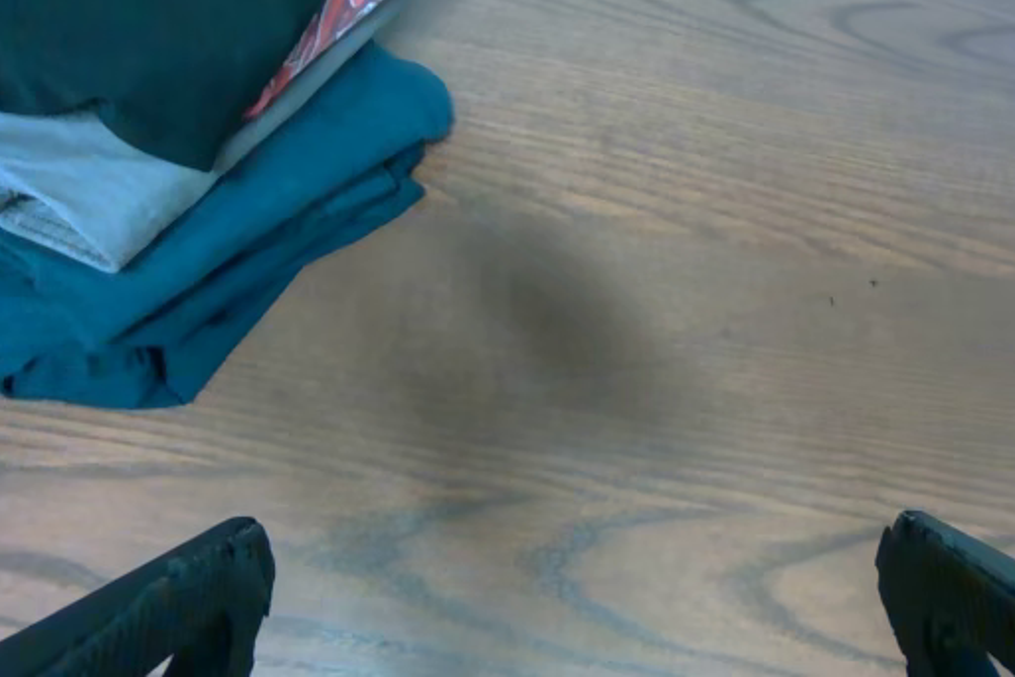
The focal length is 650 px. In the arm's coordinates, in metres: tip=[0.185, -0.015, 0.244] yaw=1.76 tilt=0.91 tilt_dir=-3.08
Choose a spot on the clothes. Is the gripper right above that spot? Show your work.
Clothes: pixel (121, 46)
Going straight down, the gripper lands at: (486, 604)
Error right in the image ~ -0.162 m
Error up in the image ~ 0.189 m
Image right, in the arm's axes = (cos(yaw), sin(yaw)) = (cos(1.76), sin(1.76)) = (-0.188, 0.982)
Image up, in the arm's axes = (-sin(yaw), cos(yaw)) = (-0.982, -0.188)
Move = error right * image right + error up * image up = -0.162 * (-0.188, 0.982) + 0.189 * (-0.982, -0.188) = (-0.155, -0.195) m
New position = tip + move = (0.185, -0.015) + (-0.155, -0.195) = (0.030, -0.210) m
Distance to move = sqrt((-0.155)**2 + (-0.195)**2) = 0.249 m
Lined up (within 0.02 m)? 0.249 >= 0.02, so no
